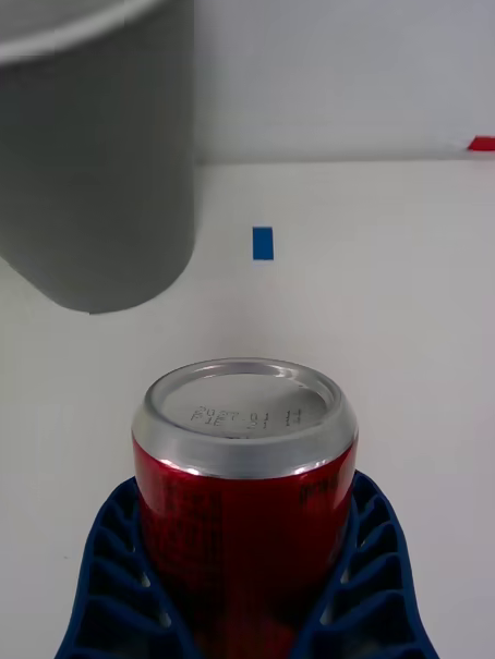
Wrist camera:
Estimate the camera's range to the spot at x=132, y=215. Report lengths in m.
~0.26m.

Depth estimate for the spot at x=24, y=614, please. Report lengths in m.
~0.26m.

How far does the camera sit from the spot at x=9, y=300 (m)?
~0.36m.

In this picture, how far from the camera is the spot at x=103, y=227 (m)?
~0.26m.

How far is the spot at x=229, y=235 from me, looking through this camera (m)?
~0.40m.

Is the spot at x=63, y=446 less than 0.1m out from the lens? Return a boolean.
False

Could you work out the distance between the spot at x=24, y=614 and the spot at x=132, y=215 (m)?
~0.26m.

